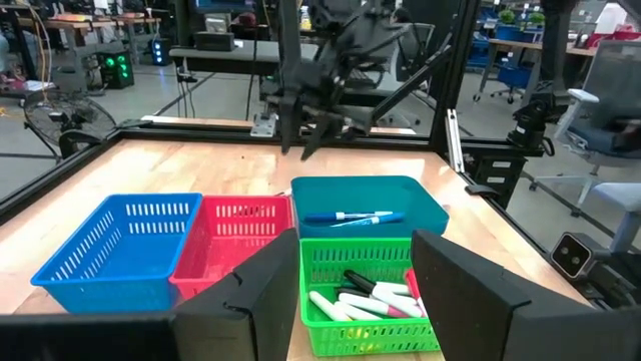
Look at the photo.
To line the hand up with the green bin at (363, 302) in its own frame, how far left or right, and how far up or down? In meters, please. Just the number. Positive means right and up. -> [+0.029, -0.163]
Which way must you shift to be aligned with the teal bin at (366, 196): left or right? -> right
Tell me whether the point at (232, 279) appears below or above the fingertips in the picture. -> below
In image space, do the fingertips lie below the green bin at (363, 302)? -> no
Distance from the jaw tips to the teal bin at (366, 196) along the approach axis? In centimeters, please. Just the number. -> 34.1
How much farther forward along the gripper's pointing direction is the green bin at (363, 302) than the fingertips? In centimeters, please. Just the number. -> 16.3
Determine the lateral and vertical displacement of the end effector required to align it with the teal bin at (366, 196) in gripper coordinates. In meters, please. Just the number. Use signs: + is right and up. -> [+0.051, -0.122]
